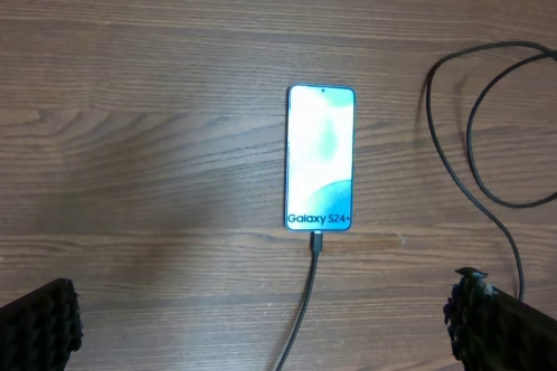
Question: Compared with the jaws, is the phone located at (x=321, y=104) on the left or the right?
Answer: Right.

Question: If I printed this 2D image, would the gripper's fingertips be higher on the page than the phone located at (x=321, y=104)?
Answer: No.

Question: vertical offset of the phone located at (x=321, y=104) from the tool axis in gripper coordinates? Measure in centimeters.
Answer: Down by 3.7 cm.

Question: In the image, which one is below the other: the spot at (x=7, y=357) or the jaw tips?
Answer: The spot at (x=7, y=357).

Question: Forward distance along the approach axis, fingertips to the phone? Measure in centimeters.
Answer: Around 31.5 cm.

